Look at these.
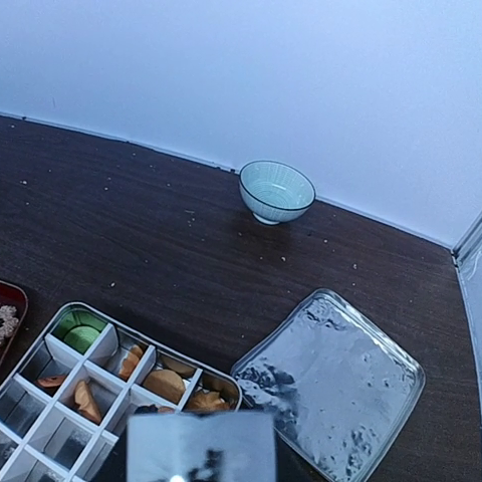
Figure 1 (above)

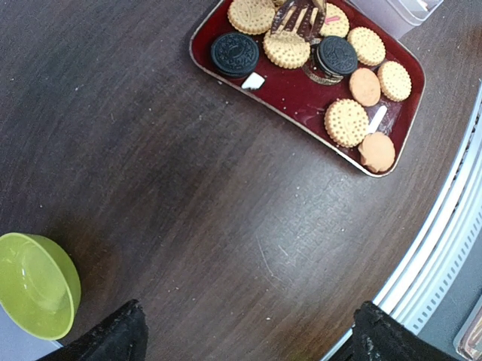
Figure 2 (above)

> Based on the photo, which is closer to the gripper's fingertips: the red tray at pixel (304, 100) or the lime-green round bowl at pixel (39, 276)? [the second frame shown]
The red tray
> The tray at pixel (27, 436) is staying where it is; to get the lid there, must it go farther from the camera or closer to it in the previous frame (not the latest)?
Closer
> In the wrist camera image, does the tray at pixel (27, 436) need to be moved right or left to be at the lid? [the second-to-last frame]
Right
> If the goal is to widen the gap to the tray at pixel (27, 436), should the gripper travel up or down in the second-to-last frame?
Up
